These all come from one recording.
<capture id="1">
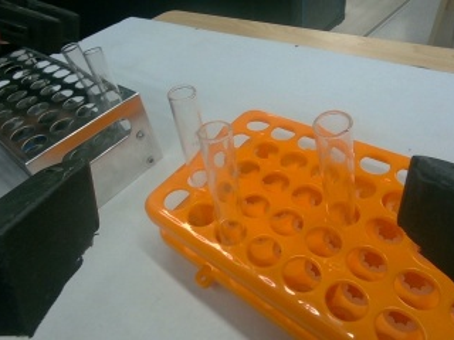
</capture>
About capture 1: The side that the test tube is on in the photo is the right.
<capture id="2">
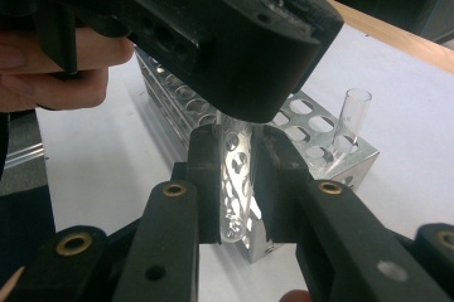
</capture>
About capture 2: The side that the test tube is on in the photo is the right.
